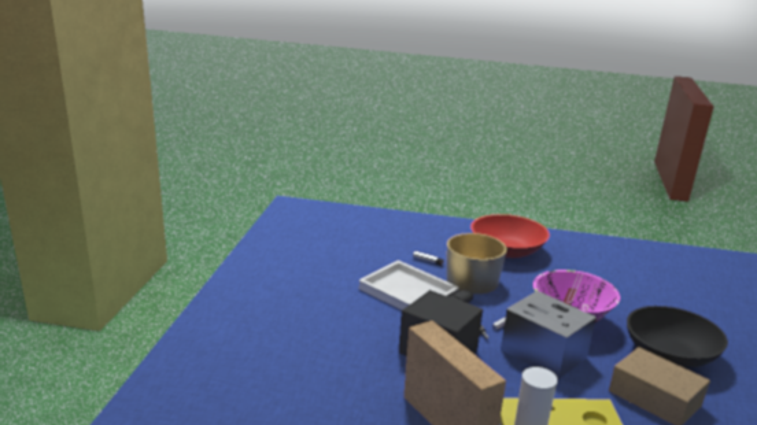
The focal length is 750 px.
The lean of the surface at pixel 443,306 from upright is 90 degrees.
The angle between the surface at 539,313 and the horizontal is 2 degrees.
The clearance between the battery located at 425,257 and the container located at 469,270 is 1.7cm.
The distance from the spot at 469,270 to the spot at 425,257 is 10.1cm.
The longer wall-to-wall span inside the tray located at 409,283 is 9.5cm.
